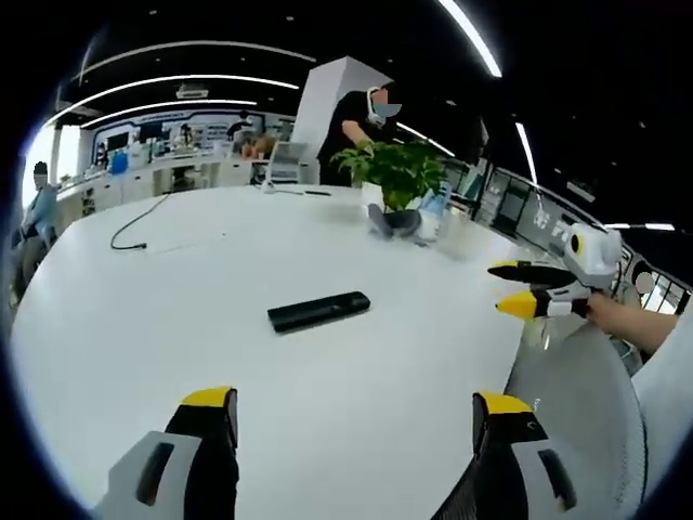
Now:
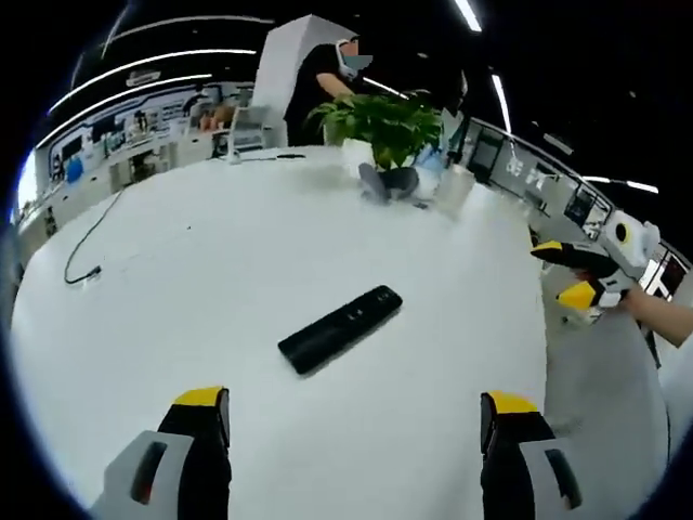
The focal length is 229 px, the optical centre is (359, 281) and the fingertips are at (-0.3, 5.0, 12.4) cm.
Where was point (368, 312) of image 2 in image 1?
[343, 308]
